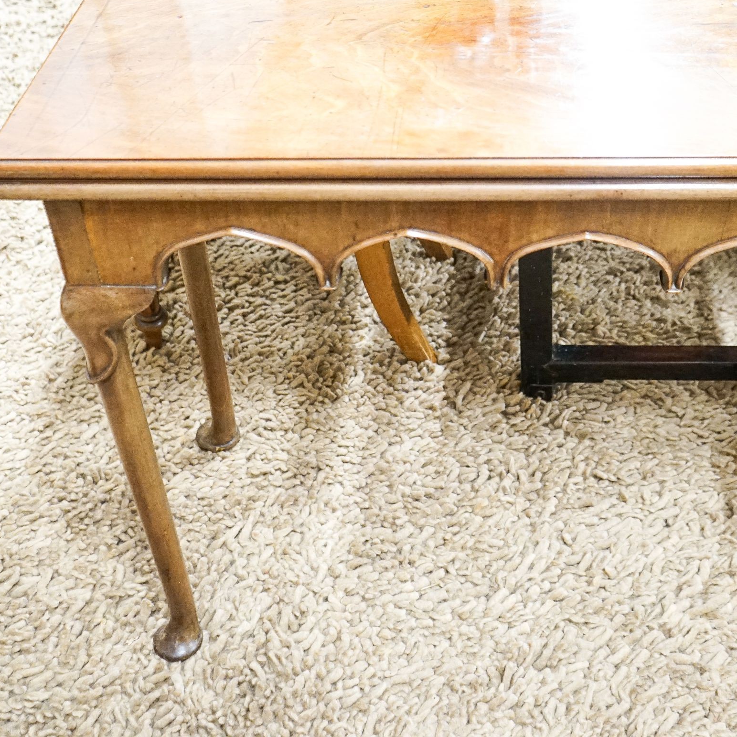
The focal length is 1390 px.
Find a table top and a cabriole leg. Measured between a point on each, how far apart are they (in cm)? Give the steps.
Table top: at (504, 77), depth: about 127.4 cm
Cabriole leg: at (134, 443), depth: about 137.5 cm
Gap in the image plane: about 50.3 cm
Depth gap = 137.5 - 127.4 = 10.1 cm
Total distance = sqrt(gap in the image plane^2 + depth gap^2) = sqrt(50.3^2 + 10.1^2) = 51.3 cm
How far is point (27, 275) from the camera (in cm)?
206.8
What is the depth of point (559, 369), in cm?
179.2
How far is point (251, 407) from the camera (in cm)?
182.5
